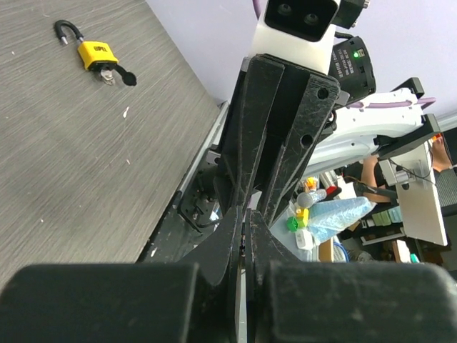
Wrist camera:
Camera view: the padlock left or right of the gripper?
left
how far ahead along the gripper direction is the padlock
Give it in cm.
35
